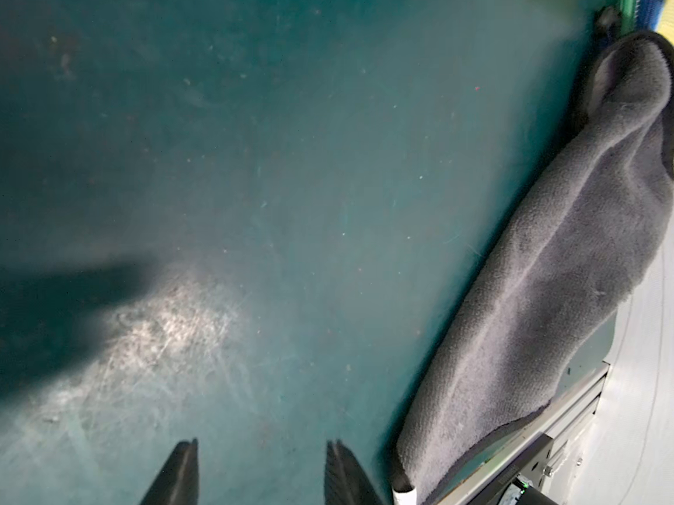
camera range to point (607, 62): 0.28 meters
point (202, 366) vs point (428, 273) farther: point (428, 273)
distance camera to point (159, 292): 0.11 meters
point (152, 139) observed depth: 0.10 meters
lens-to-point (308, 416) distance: 0.18 meters
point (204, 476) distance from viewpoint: 0.14 meters
